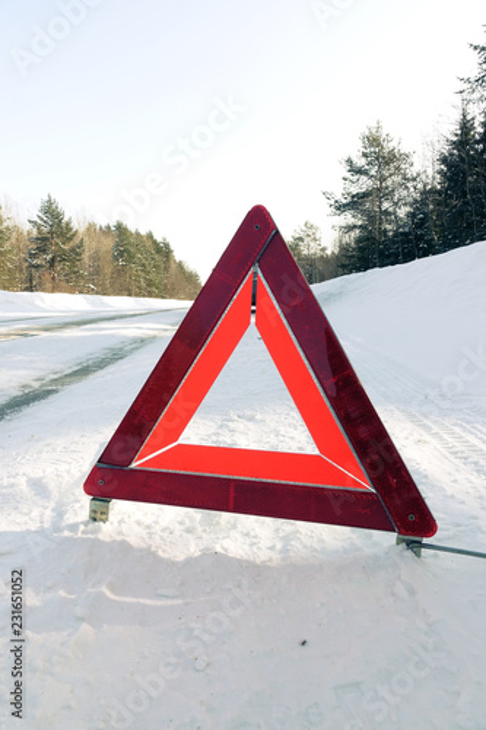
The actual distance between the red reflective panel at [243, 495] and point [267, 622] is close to 0.139 m.
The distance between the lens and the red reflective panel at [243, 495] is 0.552 m.
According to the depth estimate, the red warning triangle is 0.559 m from the camera.
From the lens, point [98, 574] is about 0.549 m away.
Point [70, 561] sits 0.568 m from the camera.
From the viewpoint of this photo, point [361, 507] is 0.527 m away.
